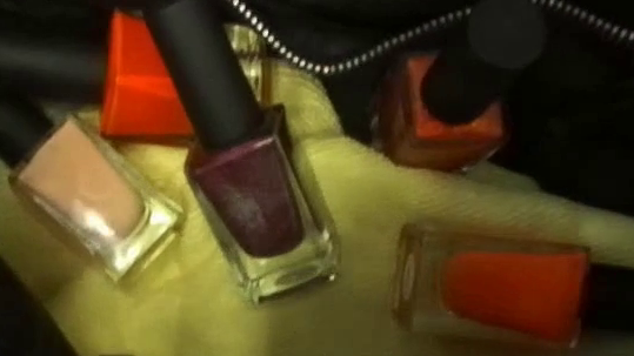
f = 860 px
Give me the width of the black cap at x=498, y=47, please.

17 mm

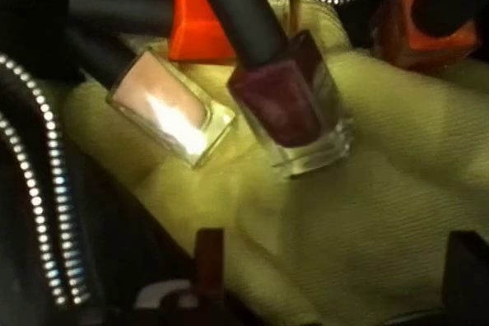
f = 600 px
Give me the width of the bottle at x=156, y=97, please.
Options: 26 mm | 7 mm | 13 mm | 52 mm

26 mm

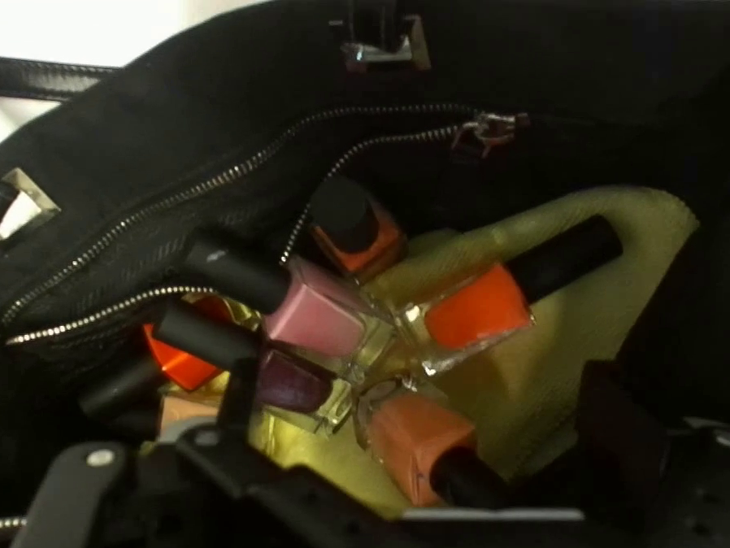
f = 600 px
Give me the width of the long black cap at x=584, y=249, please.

17 mm

